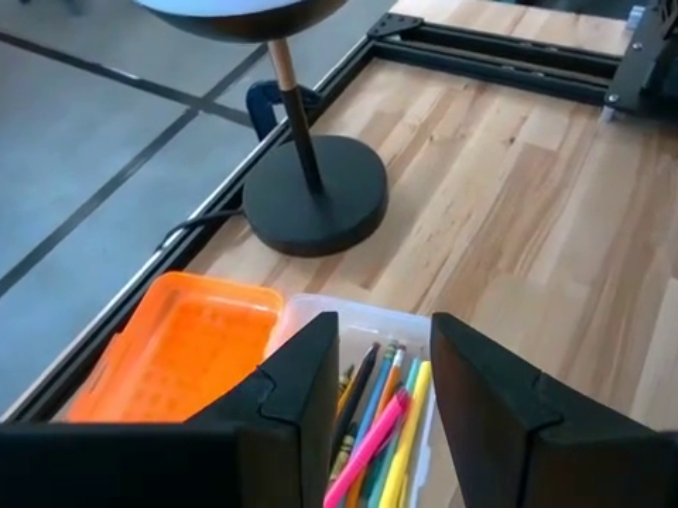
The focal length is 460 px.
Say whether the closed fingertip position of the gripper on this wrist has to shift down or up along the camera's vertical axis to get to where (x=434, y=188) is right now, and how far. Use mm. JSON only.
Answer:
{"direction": "up", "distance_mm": 90}

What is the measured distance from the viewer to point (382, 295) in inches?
16.61

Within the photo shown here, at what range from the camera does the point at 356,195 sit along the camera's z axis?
1.517 ft

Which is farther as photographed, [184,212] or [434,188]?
[184,212]

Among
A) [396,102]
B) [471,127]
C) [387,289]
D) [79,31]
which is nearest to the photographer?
[387,289]

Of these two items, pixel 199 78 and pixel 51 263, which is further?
pixel 199 78

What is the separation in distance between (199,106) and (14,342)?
48.55 inches

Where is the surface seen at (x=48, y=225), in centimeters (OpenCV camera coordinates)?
(-115.2, -11.5, 182.8)

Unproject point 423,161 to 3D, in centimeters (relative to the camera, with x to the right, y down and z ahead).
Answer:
(9.5, -10.4, 51.2)

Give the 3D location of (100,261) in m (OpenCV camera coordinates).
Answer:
(-0.861, 0.028, 1.666)

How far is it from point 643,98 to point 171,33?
270.5 centimetres

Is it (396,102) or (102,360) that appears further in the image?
(396,102)

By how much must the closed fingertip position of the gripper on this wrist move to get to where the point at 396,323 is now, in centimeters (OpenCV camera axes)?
(3.4, 3.7, 26.5)

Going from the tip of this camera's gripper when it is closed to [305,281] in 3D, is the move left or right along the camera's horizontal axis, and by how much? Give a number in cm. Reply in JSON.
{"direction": "left", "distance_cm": 4.4}

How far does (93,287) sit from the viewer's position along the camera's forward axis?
5.261ft

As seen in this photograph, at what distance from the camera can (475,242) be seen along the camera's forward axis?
0.439m

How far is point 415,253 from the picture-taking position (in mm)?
442

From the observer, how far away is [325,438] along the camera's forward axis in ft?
0.268

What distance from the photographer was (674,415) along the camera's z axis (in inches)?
12.69

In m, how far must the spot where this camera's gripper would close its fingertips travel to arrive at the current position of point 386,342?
0.288

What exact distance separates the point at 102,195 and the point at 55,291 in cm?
45.5

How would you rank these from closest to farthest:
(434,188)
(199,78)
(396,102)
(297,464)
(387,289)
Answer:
(297,464)
(387,289)
(434,188)
(396,102)
(199,78)

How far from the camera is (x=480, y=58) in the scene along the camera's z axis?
0.584 meters

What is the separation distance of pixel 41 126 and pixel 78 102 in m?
0.210

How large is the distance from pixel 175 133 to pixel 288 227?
1.809 meters

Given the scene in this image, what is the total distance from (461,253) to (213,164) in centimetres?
162.0

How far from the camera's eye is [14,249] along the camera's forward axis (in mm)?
1777
